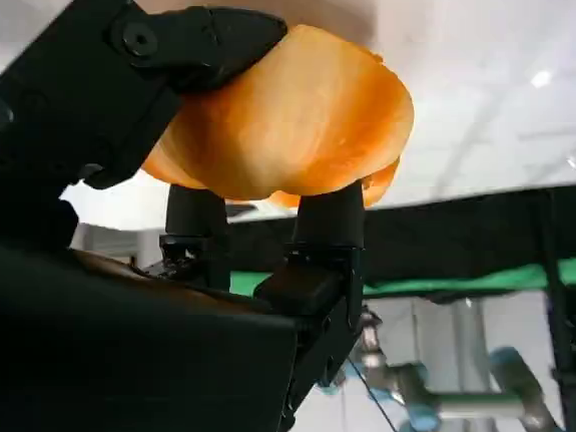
Q: Is the point at 263,260 nearer to the camera than the point at 523,115, or the other way round?
A: The point at 523,115.
Q: Nearer to camera: the point at 323,5, or the point at 387,311?
A: The point at 323,5.
Q: Which is closest to the camera between the point at 440,293 and the point at 391,276?
A: The point at 391,276.
Q: The point at 263,260 is how far from the point at 523,115 in cm?
A: Approximately 64.0 cm.
